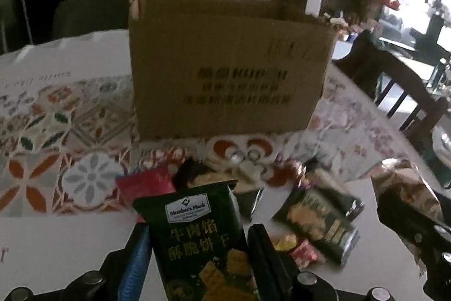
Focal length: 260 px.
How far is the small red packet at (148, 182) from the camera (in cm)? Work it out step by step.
Actual size ≈ 5.2 cm
Opposite edges: (120, 192), (170, 176)
Size in the image = √((170 - 120)² + (192 - 176)²) = 52 px
Depth = focal length · actual size / size in the image = 260 · 5.2 / 52 = 26.0 cm
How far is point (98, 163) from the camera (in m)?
0.284
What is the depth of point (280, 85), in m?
0.275
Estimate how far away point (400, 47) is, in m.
2.208
